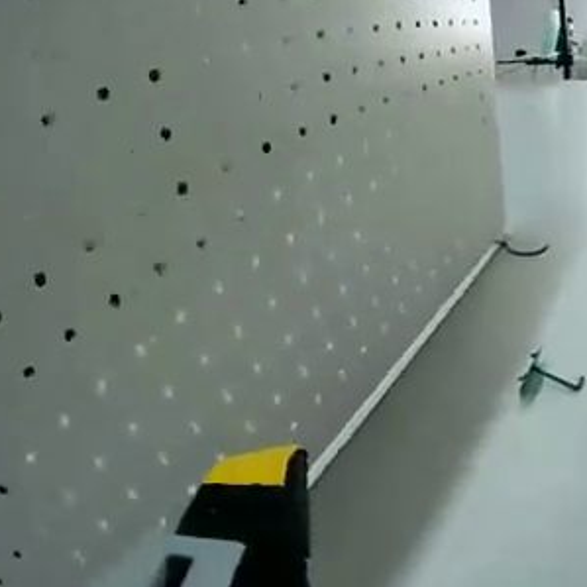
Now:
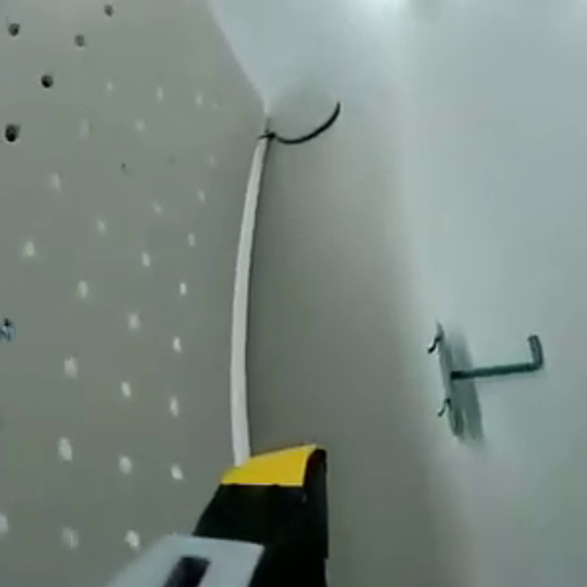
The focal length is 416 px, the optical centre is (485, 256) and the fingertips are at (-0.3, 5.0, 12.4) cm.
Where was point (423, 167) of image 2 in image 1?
[578, 293]
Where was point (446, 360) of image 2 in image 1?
[535, 363]
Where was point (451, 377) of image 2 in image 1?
[533, 368]
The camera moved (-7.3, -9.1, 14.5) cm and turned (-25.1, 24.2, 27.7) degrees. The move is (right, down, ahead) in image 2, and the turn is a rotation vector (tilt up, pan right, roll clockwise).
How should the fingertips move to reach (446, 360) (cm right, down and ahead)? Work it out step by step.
Match in image 1: (535, 363)
Lens distortion: small
Corrected for the turn = (535, 363) rotated by (25.1, -24.2, -27.7) degrees = (360, 190)
Disparity in y = 190 - 360 = -170 px
Pixels from centre = 190 - 256 = -66 px
Depth = (focal length · move down - pixels from centre · move ahead) / disparity = (416 · (-9.1) - (-66) · 14.5) / (-170) = (-3785.6 - (-957)) / (-170) = -2828.6 / (-170) = 16.6 cm
Right of the camera = (x - centre x) · depth / focal length = (446 - 485) · 16.6 / 416 = -1.6 cm
Down from the camera = (y - centre y) · depth / focal length = (360 - 256) · 16.6 / 416 = 4.2 cm
From the fingertips = (right, down, depth) - fingertips = (-1.6, 4.2, 16.6) - (-0.3, 5.0, 12.4) = (-1.3, -0.8, 4.2) cm
Would closing now pinch that exact spot? no
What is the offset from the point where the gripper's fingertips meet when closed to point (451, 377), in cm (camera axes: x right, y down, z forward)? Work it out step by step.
Match in image 1: (533, 368)
Lens distortion: small
Corrected for the turn = (533, 368) rotated by (25.1, -24.2, -27.7) degrees = (361, 195)
Disparity in y = 195 - 377 = -182 px
Pixels from centre = 195 - 256 = -61 px
Depth = (focal length · move down - pixels from centre · move ahead) / disparity = (416 · (-9.1) - (-61) · 14.5) / (-182) = (-3785.6 - (-884.5)) / (-182) = -2901.1 / (-182) = 15.9 cm
Right of the camera ≈ -1.4 cm
Down from the camera ≈ 4.8 cm
From the fingertips = (right, down, depth) - fingertips = (-1.4, 4.8, 15.9) - (-0.3, 5.0, 12.4) = (-1.1, -0.2, 3.5) cm
Would closing now pinch that exact spot? no
